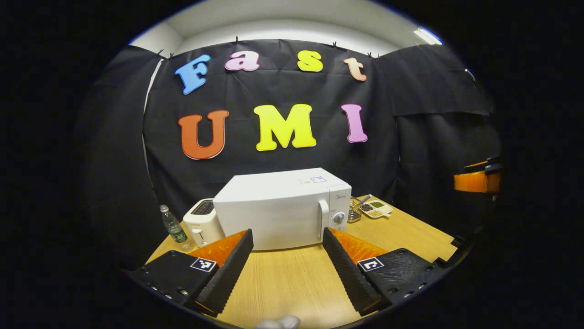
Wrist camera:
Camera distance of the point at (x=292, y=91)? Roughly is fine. 77 cm
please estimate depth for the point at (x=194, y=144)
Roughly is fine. 65 cm
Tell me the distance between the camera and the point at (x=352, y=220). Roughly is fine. 52 cm
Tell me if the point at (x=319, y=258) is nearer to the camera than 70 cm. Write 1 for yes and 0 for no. 1
